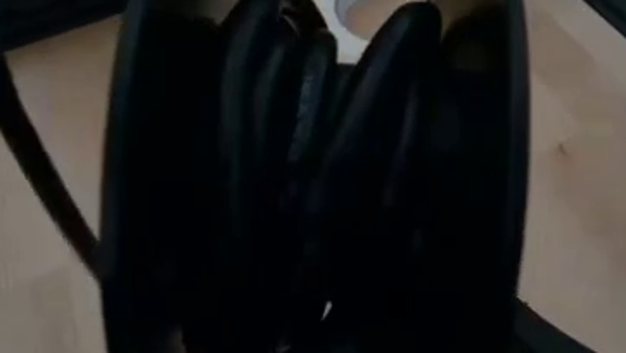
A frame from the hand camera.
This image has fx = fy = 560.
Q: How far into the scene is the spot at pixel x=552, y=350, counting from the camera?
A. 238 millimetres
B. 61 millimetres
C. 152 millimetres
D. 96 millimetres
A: B. 61 millimetres
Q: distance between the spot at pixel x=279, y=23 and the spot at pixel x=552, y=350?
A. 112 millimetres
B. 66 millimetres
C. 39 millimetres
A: B. 66 millimetres
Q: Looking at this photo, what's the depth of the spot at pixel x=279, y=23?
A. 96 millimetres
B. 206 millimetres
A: A. 96 millimetres
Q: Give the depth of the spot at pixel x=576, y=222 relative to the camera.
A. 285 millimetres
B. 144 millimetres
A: A. 285 millimetres
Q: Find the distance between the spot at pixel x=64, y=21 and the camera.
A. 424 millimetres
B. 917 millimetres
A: A. 424 millimetres
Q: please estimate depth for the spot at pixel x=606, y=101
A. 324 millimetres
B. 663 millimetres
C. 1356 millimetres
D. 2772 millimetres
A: A. 324 millimetres
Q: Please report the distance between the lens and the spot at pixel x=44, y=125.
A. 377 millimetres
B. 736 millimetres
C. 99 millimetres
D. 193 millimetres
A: A. 377 millimetres
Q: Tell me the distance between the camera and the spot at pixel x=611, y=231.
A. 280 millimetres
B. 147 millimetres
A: A. 280 millimetres
